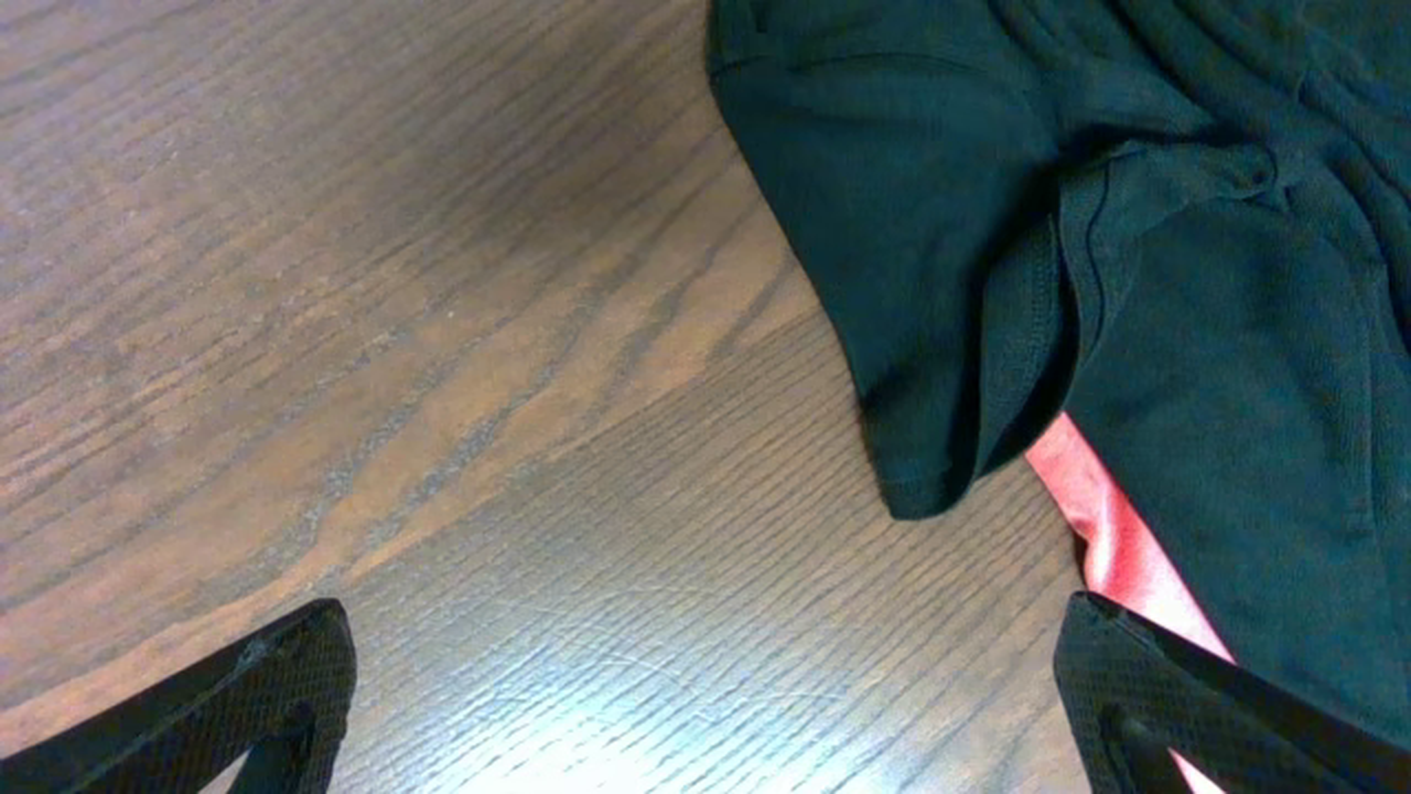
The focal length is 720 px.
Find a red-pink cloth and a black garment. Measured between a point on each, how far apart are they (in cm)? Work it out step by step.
Red-pink cloth: at (1129, 572), depth ≈ 25.0 cm
Black garment: at (1085, 184), depth ≈ 23.6 cm
Offset in the image plane ≈ 13.4 cm
Depth offset = 25.0 - 23.6 = 1.4 cm
Total distance = √(offset in the image plane² + depth offset²) = √(13.4² + 1.4²) = 13.5 cm
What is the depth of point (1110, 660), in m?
0.084
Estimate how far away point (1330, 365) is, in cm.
26.0
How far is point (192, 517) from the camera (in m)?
0.228
